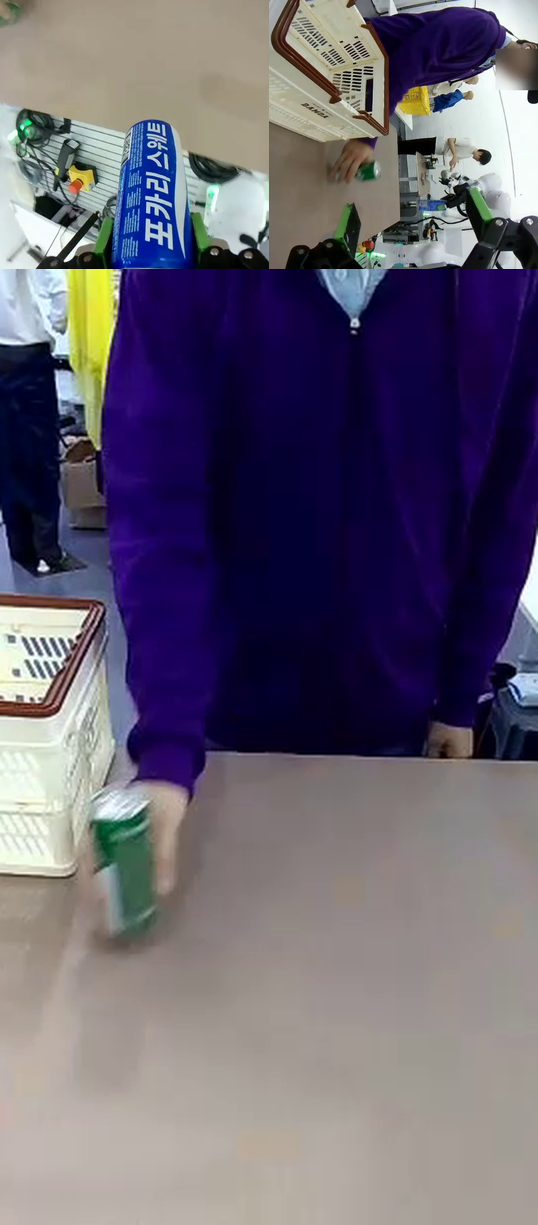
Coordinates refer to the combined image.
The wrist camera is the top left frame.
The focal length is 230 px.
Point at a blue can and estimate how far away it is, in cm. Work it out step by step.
Pixel: (154, 195)
Endpoints: (116, 206), (188, 206)
Apparent size = 188 - 116 = 72 px
Physical size ≈ 3.9 cm
Distance from the camera = focal length × physical size / apparent size = 230 × 3.9 / 72 = 12.5 cm
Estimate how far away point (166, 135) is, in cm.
14.7
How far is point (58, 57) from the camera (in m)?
0.397
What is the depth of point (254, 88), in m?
0.299
